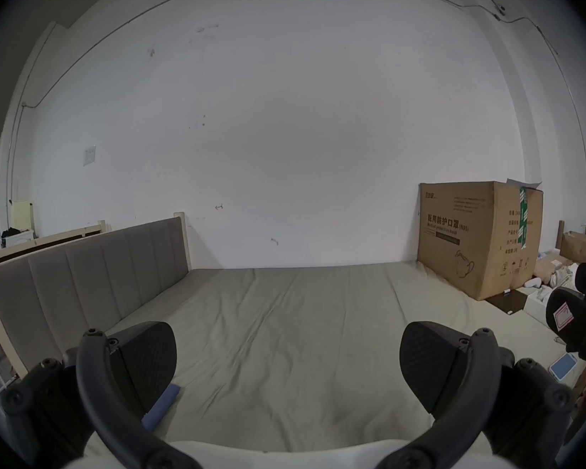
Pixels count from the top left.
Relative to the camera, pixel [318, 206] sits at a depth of 116.0 cm.
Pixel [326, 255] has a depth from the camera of 121.4 cm.
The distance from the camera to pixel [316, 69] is 99.2 cm.
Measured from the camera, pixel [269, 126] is 107.8 cm away.
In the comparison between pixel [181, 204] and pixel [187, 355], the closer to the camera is pixel [187, 355].
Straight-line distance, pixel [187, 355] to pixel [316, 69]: 156.2 cm.
